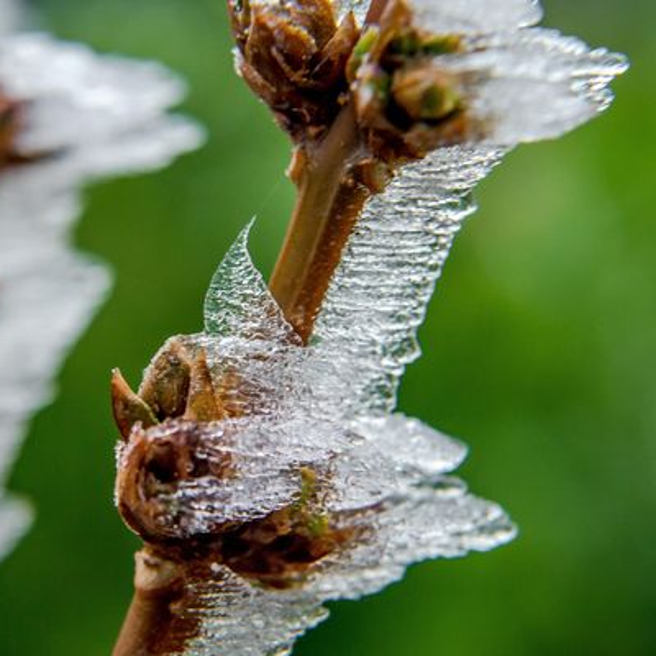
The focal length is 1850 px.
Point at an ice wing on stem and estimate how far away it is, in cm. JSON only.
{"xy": [396, 271], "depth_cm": 12.7}
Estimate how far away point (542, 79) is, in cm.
11.5
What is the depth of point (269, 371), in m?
0.124
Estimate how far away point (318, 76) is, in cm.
12.3
